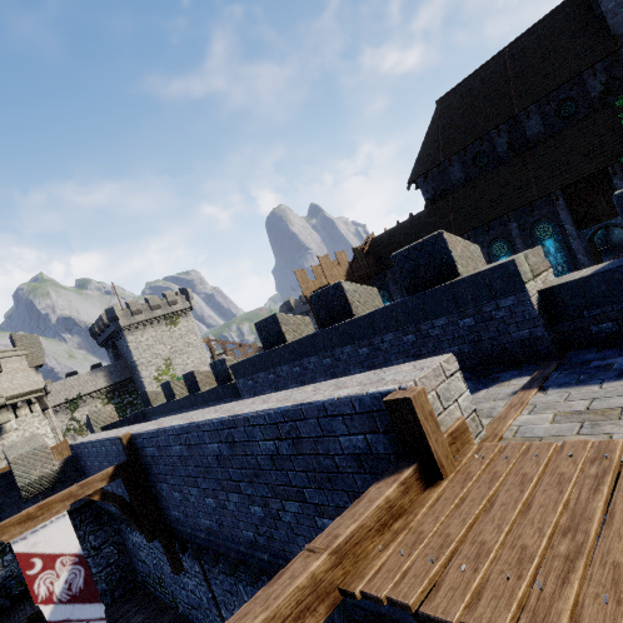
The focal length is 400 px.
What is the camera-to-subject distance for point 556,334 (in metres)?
6.37

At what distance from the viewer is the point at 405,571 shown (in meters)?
2.63

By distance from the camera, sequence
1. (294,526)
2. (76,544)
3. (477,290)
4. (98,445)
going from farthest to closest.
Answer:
(98,445)
(76,544)
(477,290)
(294,526)

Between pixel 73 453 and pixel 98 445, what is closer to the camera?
pixel 98 445

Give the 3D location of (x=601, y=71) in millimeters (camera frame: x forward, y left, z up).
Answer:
(23040, -17207, 14197)

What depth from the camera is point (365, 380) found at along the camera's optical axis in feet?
16.0

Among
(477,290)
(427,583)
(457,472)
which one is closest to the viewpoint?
(427,583)

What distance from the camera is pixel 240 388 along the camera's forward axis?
13606mm

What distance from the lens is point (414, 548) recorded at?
2.82 m

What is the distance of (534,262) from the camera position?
6.70m

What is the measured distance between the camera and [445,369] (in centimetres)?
430

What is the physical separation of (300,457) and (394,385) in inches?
83.8

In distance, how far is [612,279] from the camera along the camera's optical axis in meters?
5.62

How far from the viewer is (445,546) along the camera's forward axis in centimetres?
271

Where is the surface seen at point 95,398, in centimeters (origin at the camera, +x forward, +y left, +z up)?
(5149, 2696, -1093)

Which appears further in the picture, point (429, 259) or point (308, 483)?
point (429, 259)

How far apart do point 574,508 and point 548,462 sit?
730 millimetres

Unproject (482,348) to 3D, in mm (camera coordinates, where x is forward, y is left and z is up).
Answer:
(7009, -3060, -657)

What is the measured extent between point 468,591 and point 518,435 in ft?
7.68

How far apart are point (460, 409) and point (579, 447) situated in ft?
4.03

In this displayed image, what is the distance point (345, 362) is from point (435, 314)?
2.85 metres

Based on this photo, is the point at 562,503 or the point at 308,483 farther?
the point at 308,483

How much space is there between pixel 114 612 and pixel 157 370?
3952 cm
